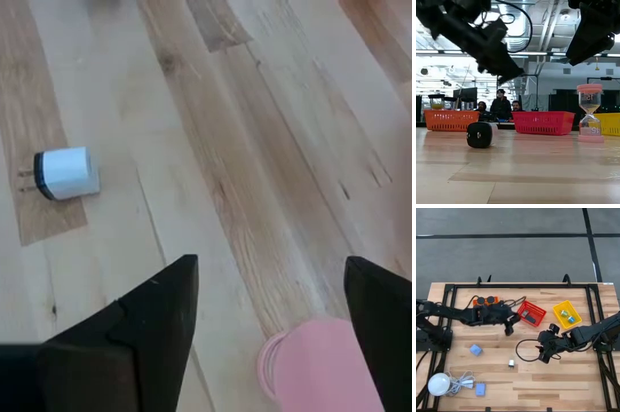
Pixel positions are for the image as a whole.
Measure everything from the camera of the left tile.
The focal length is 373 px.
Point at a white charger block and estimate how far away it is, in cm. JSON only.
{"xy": [67, 172], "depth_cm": 24.4}
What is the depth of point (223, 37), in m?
0.324
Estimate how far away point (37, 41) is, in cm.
31.7
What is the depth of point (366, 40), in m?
0.326
